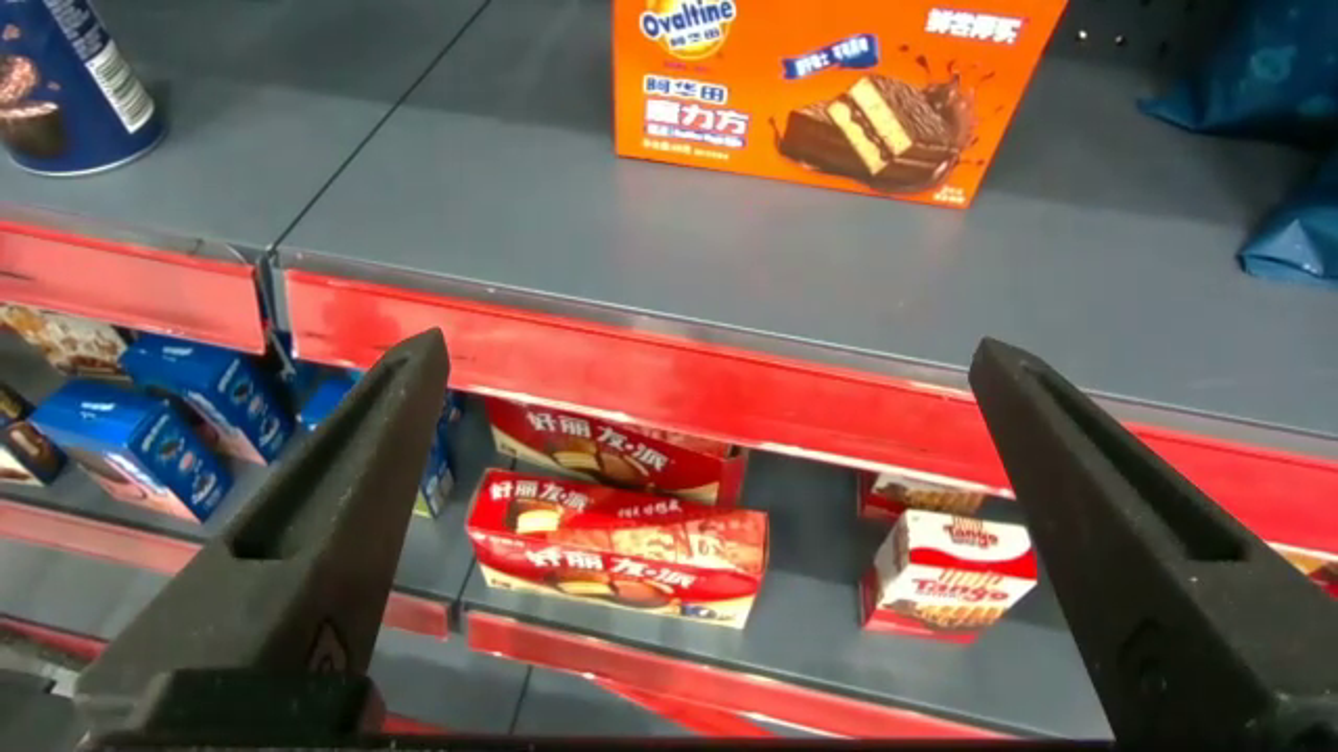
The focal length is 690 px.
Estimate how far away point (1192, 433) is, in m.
0.264
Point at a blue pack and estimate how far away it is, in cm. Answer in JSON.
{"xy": [205, 374], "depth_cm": 58.4}
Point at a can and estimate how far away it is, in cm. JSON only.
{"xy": [80, 118], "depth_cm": 30.7}
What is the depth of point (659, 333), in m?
0.282
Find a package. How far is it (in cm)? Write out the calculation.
Location: (657, 554)
Edge pixels: (467, 522), (762, 572)
Span in pixels = sqrt((762 - 467)^2 + (572 - 522)^2) = 299 px
Real span: about 24.0 cm
Depth = focal length * real span / span in pixels = 690 * 24.0 / 299 = 55.4 cm
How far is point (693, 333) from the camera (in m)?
0.280
